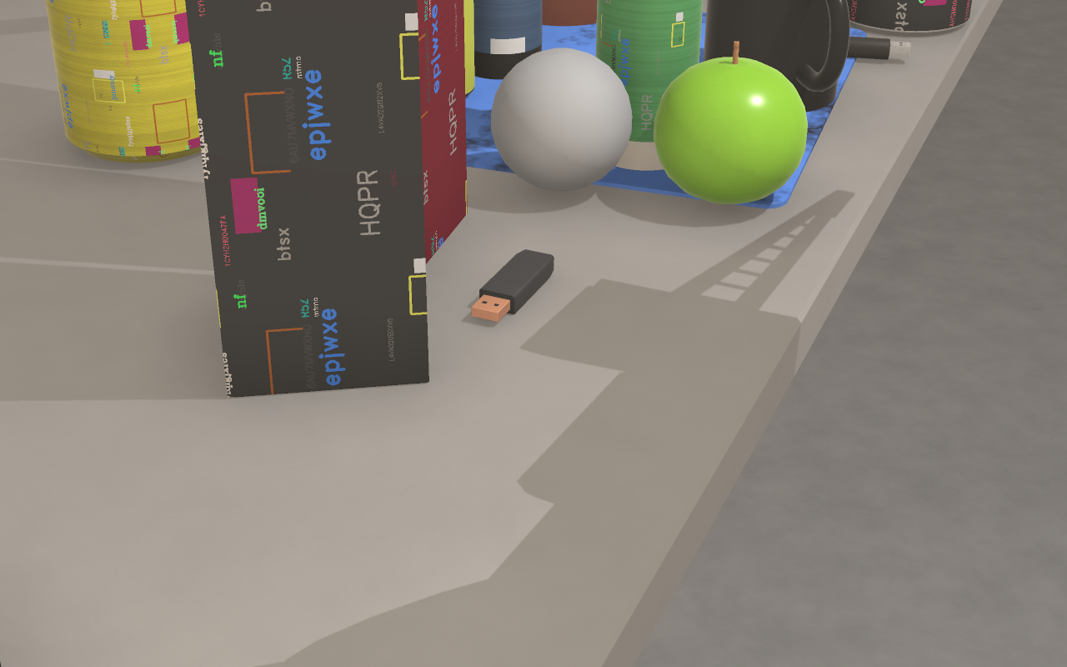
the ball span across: 6.5 cm
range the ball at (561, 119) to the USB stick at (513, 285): 9.8 cm
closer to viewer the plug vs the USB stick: The USB stick
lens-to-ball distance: 69.3 cm
